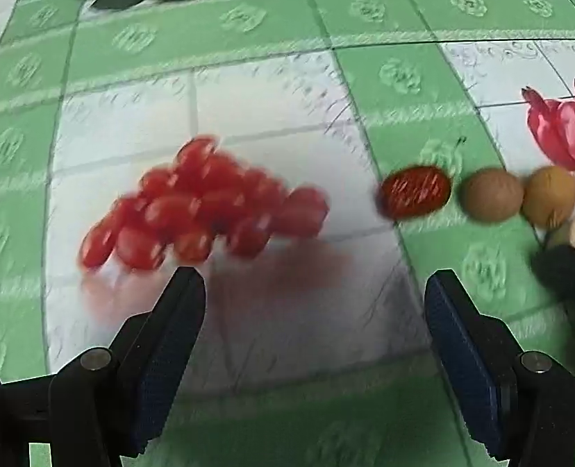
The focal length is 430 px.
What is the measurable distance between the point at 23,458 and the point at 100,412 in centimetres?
2.4

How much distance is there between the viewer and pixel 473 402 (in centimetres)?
8.0

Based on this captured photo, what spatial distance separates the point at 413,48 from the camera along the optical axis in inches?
7.66

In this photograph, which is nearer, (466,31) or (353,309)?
(353,309)

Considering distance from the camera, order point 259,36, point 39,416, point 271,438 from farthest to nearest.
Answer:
1. point 259,36
2. point 271,438
3. point 39,416

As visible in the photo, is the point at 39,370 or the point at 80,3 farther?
the point at 80,3

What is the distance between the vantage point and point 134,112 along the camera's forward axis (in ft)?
0.585

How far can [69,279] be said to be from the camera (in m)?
0.148

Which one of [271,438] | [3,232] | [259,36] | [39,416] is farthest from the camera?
[259,36]

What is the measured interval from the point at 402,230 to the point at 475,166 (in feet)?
0.153

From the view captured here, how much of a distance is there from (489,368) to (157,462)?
0.351ft

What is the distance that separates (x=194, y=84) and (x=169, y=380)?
0.454 feet

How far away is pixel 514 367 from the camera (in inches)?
2.98

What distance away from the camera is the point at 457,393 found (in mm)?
90

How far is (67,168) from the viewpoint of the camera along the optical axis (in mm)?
167

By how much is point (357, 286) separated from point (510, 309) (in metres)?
0.059

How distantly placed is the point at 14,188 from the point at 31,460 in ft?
0.377

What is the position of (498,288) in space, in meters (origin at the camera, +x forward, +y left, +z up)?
(0.147, -0.078, -0.023)

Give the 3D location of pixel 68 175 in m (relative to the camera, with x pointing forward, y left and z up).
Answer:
(0.166, 0.094, 0.022)

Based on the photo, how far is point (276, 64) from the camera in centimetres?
18.9

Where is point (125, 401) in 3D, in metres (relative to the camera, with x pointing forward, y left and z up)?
(0.074, 0.031, -0.033)

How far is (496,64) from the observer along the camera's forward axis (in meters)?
0.193
